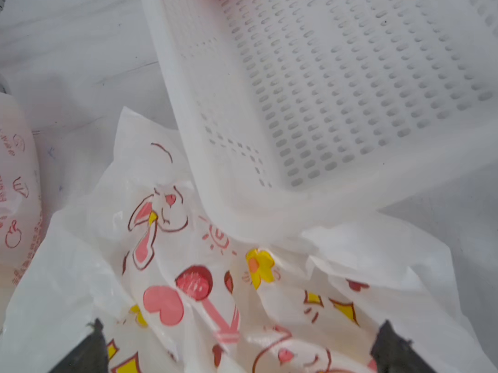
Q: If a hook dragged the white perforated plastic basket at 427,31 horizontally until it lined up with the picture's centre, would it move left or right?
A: left
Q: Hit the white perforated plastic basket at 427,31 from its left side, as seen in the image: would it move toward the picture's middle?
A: no
